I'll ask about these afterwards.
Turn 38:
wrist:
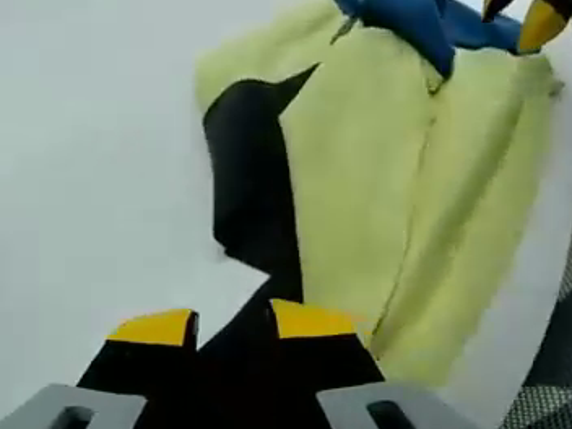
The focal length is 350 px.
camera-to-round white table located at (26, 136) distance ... 231 mm.
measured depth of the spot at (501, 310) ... 156 mm.
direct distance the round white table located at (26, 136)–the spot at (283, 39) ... 241 mm.
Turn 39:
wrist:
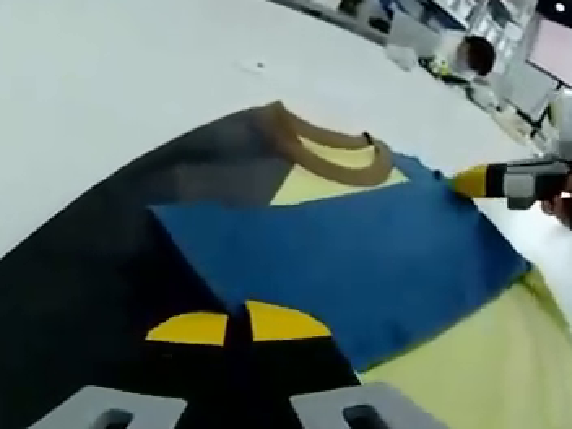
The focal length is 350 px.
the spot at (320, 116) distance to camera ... 331 mm.
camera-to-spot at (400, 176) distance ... 296 mm.
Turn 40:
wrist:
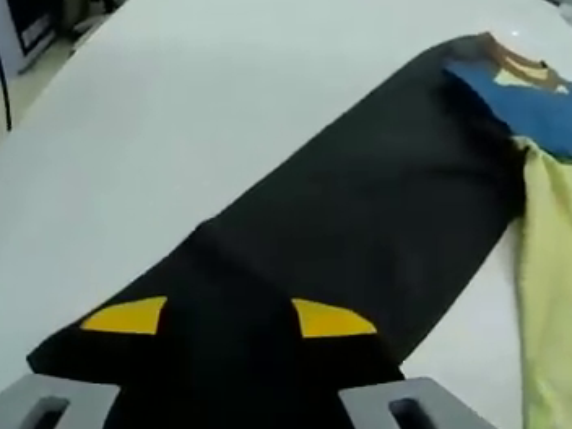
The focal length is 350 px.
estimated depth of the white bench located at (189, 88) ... 219 mm.
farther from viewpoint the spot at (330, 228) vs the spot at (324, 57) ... The spot at (324, 57).
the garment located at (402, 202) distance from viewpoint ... 171 mm.
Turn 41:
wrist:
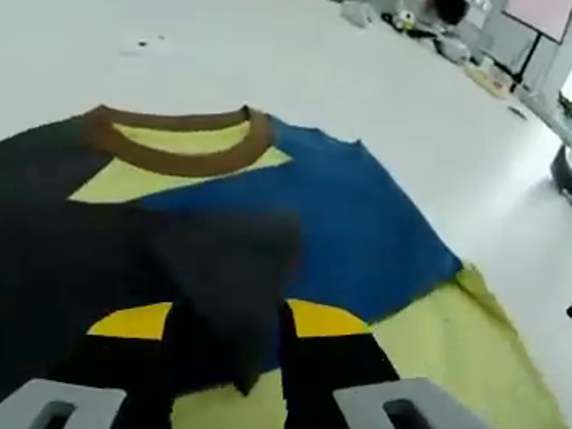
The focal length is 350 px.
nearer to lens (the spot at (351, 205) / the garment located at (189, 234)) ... The garment located at (189, 234).
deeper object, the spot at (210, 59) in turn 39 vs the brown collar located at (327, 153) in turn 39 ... The spot at (210, 59) in turn 39.
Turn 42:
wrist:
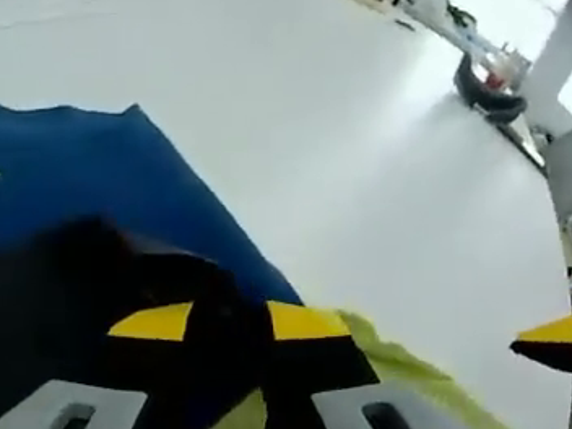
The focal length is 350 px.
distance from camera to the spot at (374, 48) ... 546 mm.
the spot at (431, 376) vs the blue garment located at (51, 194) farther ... The spot at (431, 376).
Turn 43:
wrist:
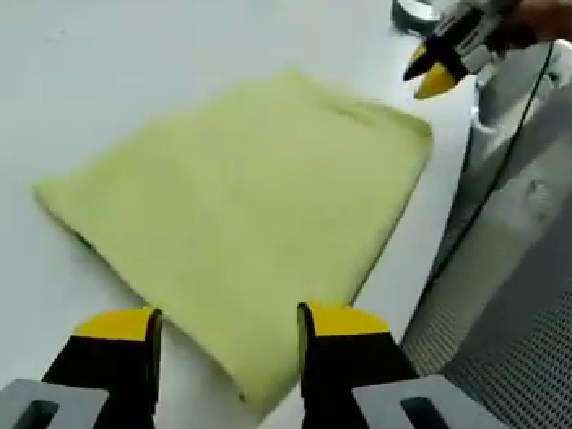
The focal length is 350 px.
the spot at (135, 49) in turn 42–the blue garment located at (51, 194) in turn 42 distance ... 166 mm.
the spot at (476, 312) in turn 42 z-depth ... 203 mm.
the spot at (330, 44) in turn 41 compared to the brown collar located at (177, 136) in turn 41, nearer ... The brown collar located at (177, 136) in turn 41.
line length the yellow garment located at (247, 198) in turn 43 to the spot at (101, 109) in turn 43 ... 184 mm.
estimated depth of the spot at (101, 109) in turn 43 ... 300 mm.
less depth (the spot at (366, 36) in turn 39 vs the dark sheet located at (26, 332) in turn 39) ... The dark sheet located at (26, 332) in turn 39.
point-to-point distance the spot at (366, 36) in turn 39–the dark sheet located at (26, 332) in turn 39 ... 2813 mm.
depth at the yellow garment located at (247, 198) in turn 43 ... 261 mm.
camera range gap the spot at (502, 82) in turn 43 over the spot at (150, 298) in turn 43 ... 831 mm.
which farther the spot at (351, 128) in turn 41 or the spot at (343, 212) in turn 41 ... The spot at (351, 128) in turn 41.
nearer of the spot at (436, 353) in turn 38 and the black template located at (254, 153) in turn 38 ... The spot at (436, 353) in turn 38.
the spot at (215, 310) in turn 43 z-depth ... 194 mm.
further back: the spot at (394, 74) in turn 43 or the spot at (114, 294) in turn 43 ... The spot at (394, 74) in turn 43.
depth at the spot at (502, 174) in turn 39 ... 276 mm.
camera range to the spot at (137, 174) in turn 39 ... 152 mm.
